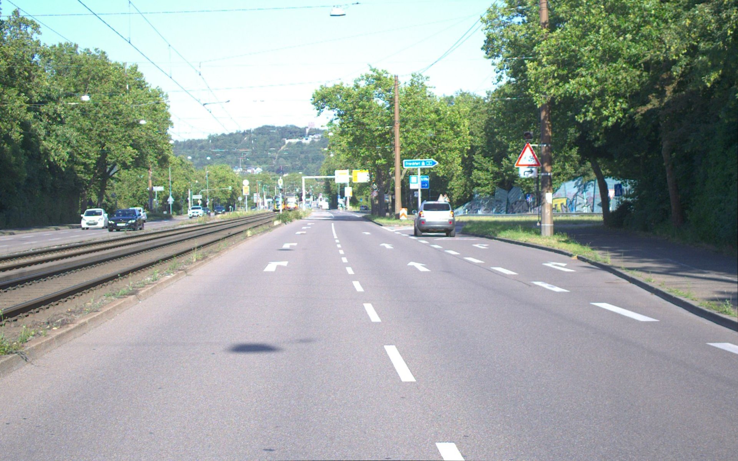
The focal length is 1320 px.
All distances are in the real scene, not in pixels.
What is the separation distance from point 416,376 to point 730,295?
980 cm

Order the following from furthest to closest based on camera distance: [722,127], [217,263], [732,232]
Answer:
[722,127] > [732,232] > [217,263]

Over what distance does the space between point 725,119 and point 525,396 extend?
32.5m

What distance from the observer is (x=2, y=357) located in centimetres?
1147

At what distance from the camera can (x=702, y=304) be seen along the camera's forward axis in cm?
1889

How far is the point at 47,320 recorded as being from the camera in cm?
1565

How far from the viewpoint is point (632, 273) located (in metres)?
28.0

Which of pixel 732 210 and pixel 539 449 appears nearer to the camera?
pixel 539 449

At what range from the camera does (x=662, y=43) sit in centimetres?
4646

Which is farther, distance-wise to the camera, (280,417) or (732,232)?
(732,232)

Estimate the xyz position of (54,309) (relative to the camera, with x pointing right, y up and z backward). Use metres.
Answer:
(-4.10, -1.09, -17.29)

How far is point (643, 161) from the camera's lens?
66.1 metres

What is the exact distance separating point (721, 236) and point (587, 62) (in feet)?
39.7

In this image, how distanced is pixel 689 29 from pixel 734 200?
10.4 metres

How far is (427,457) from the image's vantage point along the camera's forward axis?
25.3ft

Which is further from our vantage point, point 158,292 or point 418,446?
point 158,292

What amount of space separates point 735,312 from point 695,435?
8872 millimetres

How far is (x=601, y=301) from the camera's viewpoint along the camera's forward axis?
20.0 metres

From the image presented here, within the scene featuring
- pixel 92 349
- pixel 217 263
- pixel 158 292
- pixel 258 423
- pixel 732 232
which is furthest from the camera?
pixel 732 232

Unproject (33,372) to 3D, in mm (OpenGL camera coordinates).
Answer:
(-2916, -1273, -11521)

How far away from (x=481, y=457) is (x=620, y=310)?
36.0ft

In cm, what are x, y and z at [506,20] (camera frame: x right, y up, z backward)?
(793, 1162, -7487)

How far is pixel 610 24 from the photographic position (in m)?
52.8
